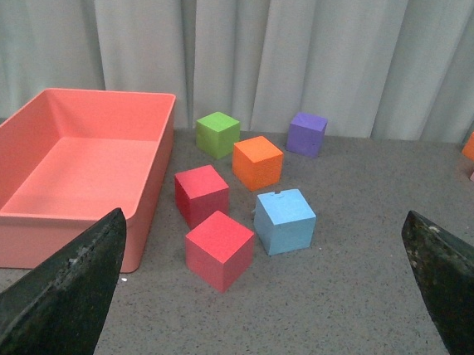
### To widen the gap between the pink cube seen at (219, 246) and the purple cube seen at (308, 127), which way in the picture should the pink cube seen at (219, 246) be slid, left or right?
left

### Cutting the photo along a vertical line between the purple cube seen at (308, 127) and the pink cube seen at (219, 246), which half, left or right, would the purple cube seen at (308, 127) end up in?
right

### If detections are sorted by top-left-origin y in ascending order, which comes first, the pink cube seen at (219, 246) or the purple cube seen at (308, 127)?
the purple cube

### Scanning upward from the bottom edge of the image, which of the pink cube seen at (219, 246) or the purple cube seen at (308, 127) do you hit first?
the pink cube

